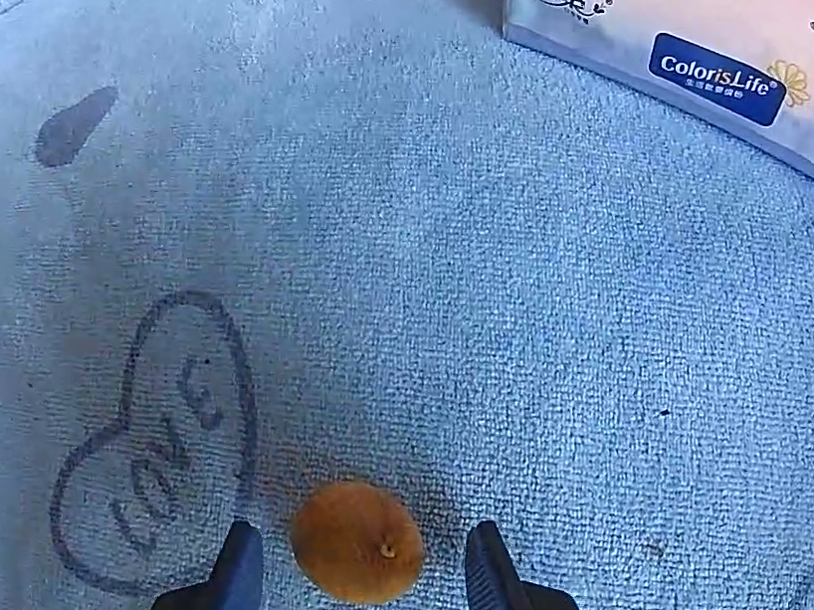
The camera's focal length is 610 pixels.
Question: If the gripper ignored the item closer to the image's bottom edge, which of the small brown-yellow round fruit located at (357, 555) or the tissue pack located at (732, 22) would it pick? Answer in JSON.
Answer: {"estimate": "the tissue pack"}

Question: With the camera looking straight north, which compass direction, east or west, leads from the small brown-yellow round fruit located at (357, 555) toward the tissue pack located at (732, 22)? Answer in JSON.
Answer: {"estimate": "east"}

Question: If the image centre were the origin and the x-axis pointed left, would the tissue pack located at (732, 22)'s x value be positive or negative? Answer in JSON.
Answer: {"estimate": "negative"}

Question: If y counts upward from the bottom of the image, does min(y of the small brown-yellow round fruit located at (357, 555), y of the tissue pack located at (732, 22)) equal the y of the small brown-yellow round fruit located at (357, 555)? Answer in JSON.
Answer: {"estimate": "yes"}

